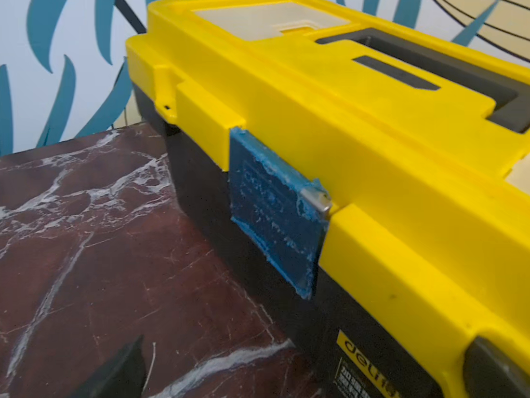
[INFO] fingertips to the yellow toolbox at (398, 186) along approach axis: 2.3cm
[INFO] the yellow toolbox at (398, 186) lateral side vs the fingertips: Right
[INFO] Wrist image vertical direction from the gripper's centerline for the yellow toolbox at (398, 186): Up
